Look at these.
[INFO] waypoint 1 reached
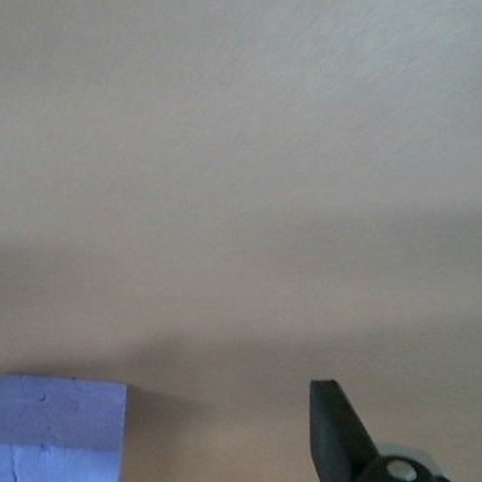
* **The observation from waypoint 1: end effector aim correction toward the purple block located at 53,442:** 0.040 m left; 0.043 m down
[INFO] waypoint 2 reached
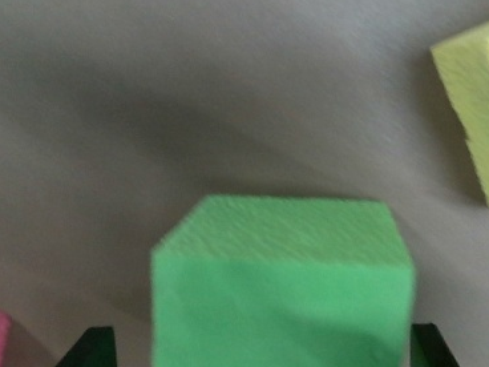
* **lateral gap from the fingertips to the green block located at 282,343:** 0.007 m right
